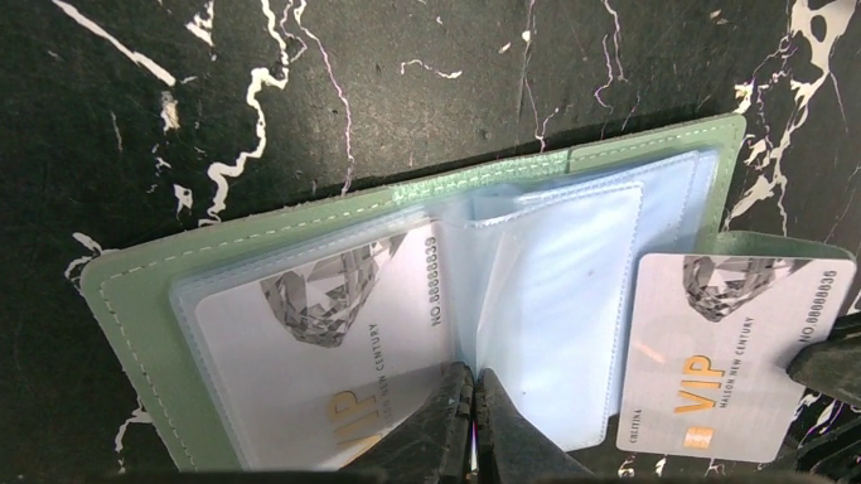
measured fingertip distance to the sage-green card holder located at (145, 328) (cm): 7.9
